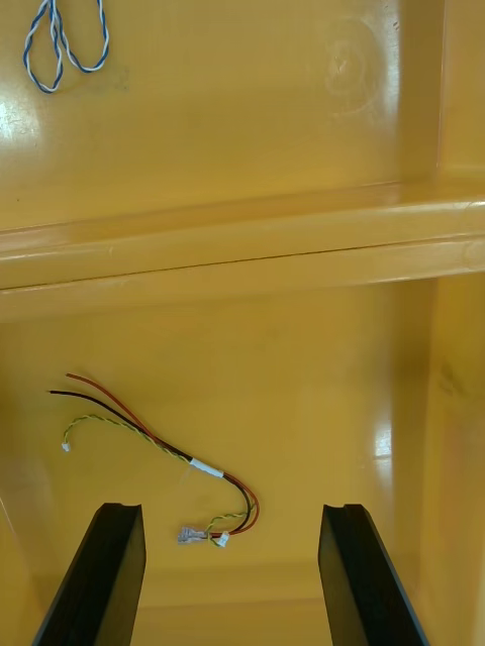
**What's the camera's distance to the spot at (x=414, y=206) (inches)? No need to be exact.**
roughly 6 inches

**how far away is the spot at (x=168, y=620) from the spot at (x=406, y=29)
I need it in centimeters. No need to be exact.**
roughly 43 centimeters

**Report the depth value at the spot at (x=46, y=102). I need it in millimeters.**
roughly 199 millimeters

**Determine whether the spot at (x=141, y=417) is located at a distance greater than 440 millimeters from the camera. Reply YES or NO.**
NO

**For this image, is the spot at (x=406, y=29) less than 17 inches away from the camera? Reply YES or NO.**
YES

